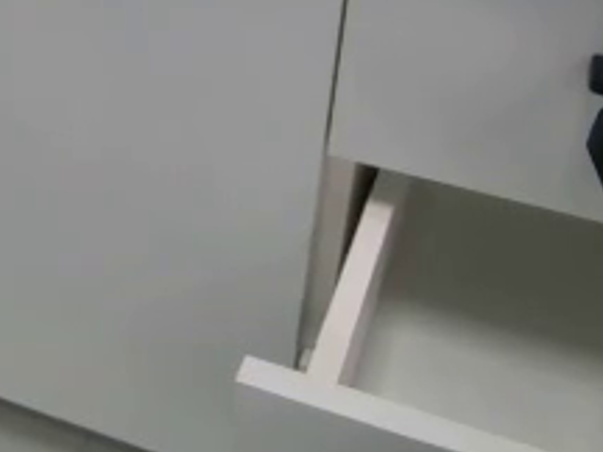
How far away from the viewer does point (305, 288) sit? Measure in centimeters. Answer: 68.3 cm
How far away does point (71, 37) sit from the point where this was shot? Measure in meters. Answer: 0.586 m
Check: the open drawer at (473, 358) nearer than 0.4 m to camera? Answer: no
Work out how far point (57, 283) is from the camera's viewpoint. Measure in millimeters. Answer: 760 mm
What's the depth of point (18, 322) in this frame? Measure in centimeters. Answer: 81.5 cm
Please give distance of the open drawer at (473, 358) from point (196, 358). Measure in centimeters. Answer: 22.6 cm
